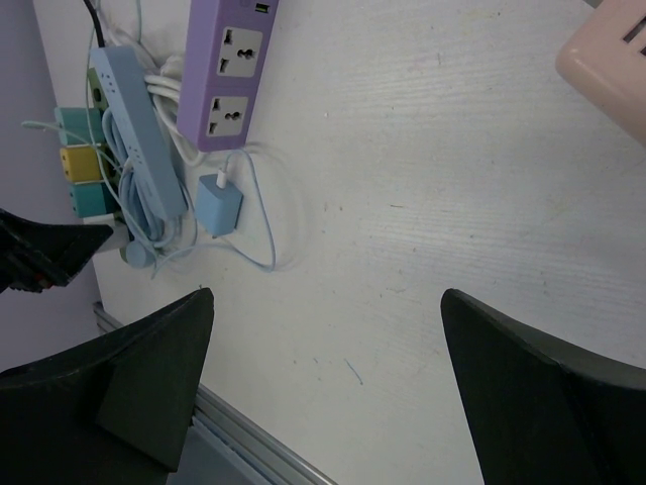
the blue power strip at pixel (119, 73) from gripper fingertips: 32.6 centimeters
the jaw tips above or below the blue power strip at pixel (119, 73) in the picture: below
